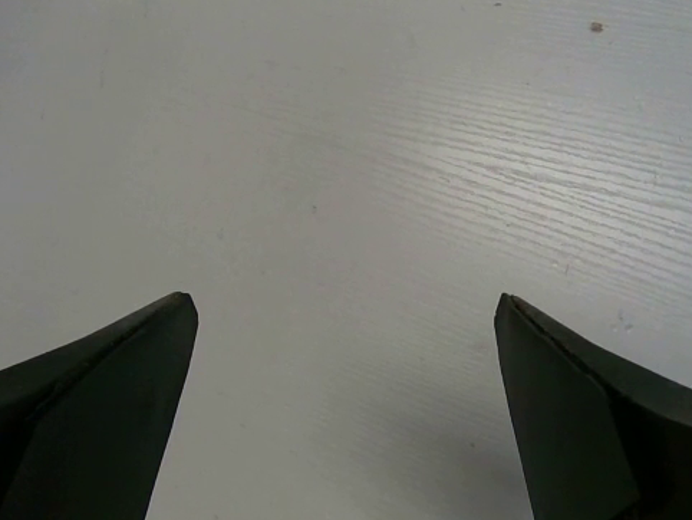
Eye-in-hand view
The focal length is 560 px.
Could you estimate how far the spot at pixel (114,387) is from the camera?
10 centimeters
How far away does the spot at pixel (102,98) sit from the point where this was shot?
43 centimeters
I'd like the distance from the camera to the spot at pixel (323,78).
35 centimeters
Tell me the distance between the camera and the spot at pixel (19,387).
8 centimeters
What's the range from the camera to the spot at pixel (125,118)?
41 centimeters
